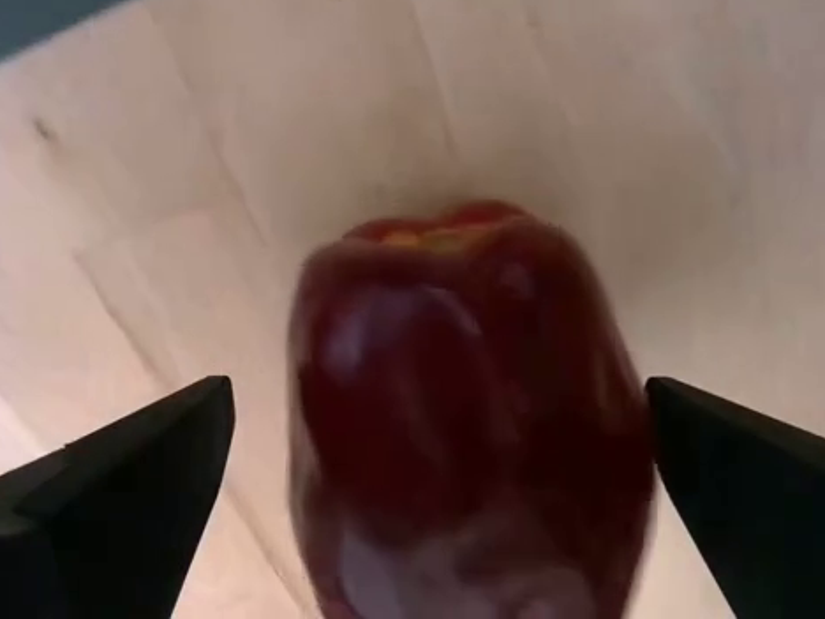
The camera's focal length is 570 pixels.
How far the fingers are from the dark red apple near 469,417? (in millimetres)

24 millimeters

